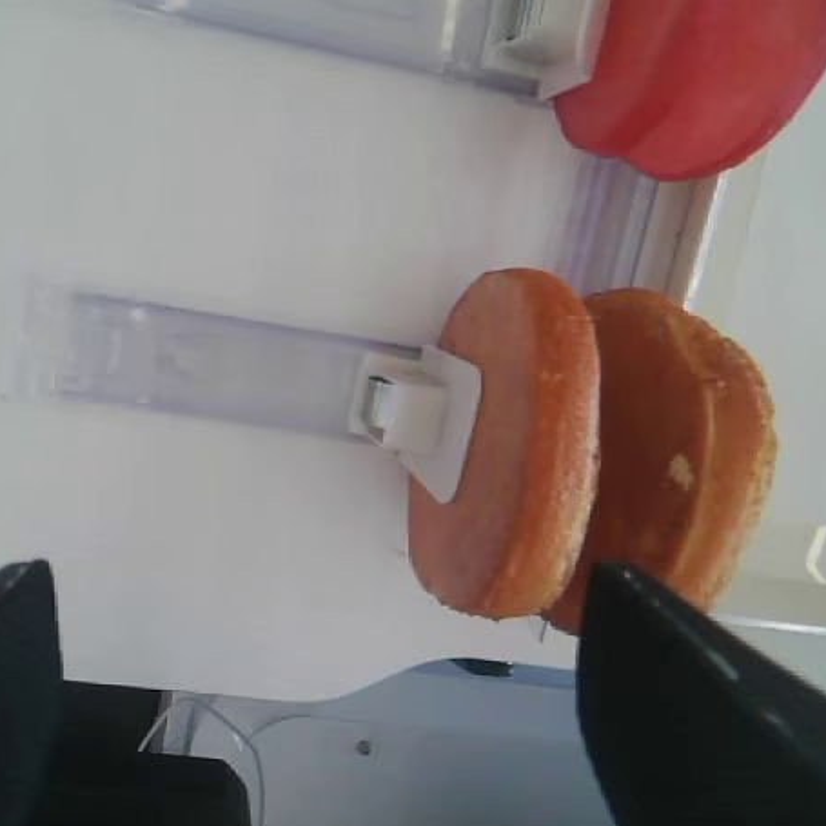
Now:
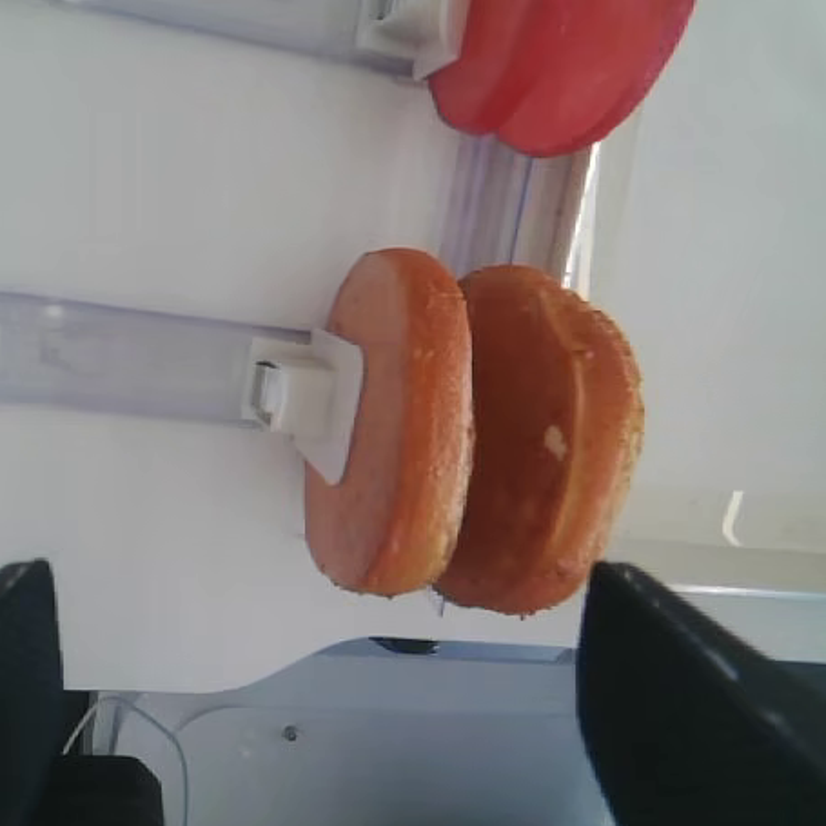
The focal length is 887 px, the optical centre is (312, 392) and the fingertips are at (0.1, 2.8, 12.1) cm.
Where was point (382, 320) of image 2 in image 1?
[504, 340]
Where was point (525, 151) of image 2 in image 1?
[654, 174]
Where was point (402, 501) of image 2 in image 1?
[522, 524]
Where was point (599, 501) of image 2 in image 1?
[726, 535]
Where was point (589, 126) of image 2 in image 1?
[725, 151]
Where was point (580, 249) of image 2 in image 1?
[701, 274]
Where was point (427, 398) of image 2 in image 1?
[553, 421]
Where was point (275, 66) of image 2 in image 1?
[397, 85]
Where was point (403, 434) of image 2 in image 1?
[526, 456]
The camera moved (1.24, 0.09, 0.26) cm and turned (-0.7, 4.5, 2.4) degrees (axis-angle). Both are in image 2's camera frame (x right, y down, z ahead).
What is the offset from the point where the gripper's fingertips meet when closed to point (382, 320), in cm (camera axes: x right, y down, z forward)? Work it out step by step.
Same point in image 1: (504, 340)
Lens distortion: small
With the camera's turn undone = (504, 340) rotated by (0.7, -4.5, -2.4) degrees = (430, 323)
Disparity in x = 430 - 382 = 48 px
Pixels from centre = 430 - 312 = 118 px
Depth = (focal length · move right - pixels from centre · move ahead) / disparity = (887 · 1.24 - 118 · 0.26) / 48 = (1099.88 - 30.68) / 48 = 1069.2 / 48 = 22.3 cm
Right of the camera = (x - centre x) · depth / focal length = (382 - 312) · 22.3 / 887 = 1.8 cm
Down from the camera = (y - centre y) · depth / focal length = (320 - 392) · 22.3 / 887 = -1.8 cm
Offset = (right, down, depth) - fingertips = (1.8, -1.8, 22.3) - (0.1, 2.8, 12.1) = (1.7, -4.6, 10.2) cm
Would closing now pinch that exact spot? no
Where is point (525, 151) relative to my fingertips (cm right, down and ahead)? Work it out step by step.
Same point in image 1: (654, 174)
Lens distortion: small
With the camera's turn undone = (654, 174) rotated by (0.7, -4.5, -2.4) degrees = (568, 156)
Disparity in x = 568 - 525 = 43 px
Pixels from centre = 568 - 312 = 256 px
Depth = (focal length · move right - pixels from centre · move ahead) / disparity = (887 · 1.24 - 256 · 0.26) / 43 = (1099.88 - 66.56) / 43 = 1033.32 / 43 = 24.0 cm
Right of the camera = (x - centre x) · depth / focal length = (525 - 312) · 24.0 / 887 = 5.8 cm
Down from the camera = (y - centre y) · depth / focal length = (151 - 392) · 24.0 / 887 = -6.5 cm
Offset = (right, down, depth) - fingertips = (5.8, -6.5, 24.0) - (0.1, 2.8, 12.1) = (5.7, -9.3, 11.9) cm
Would closing now pinch that exact spot? no
